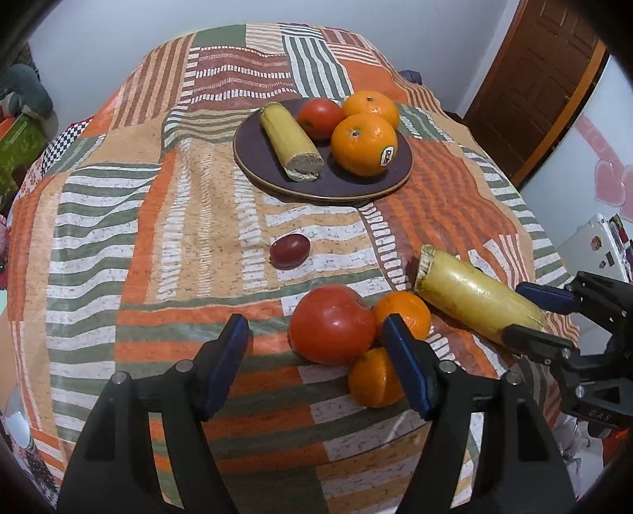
[request] checking depth order, the table at (118, 237) or the red tomato at (331, 322) nearer the camera? Tell me briefly.
[reply] The red tomato is the nearer one.
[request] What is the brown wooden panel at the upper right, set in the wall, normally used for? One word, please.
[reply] Entry
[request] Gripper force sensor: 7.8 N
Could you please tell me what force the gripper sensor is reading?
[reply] 7.8 N
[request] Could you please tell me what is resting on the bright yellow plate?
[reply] The plate is dark purple, holding fruit.
[request] Estimate how far from the lens the dark plate at (260, 166) is. Report lengths in inches. Tell me briefly.
[reply] 8.1 inches from the camera.
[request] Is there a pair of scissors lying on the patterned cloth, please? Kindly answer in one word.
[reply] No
